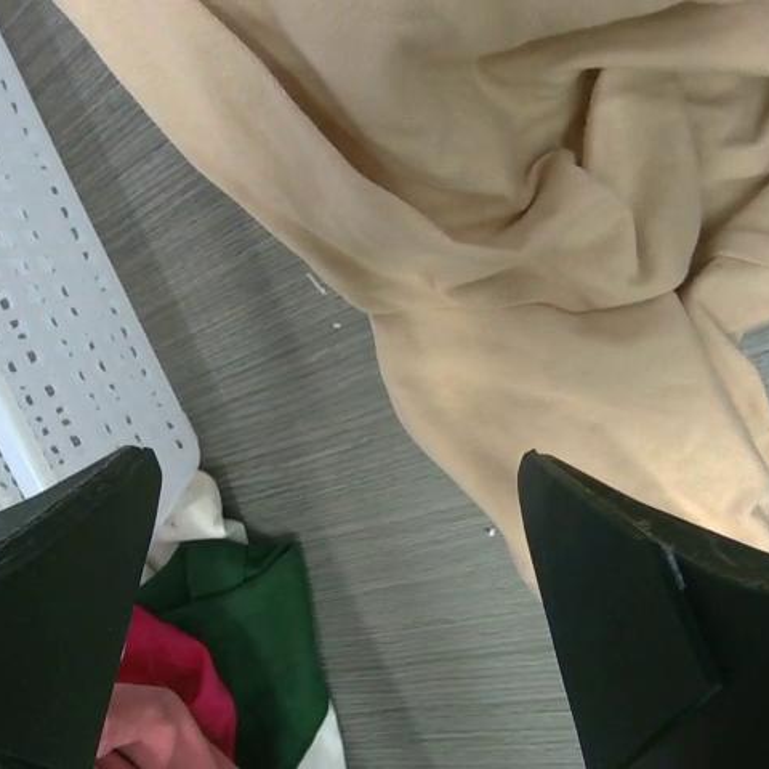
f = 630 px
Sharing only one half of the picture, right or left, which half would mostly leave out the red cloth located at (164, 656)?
right
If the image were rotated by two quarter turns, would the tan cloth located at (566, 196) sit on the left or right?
left
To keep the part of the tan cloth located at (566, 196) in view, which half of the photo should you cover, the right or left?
left
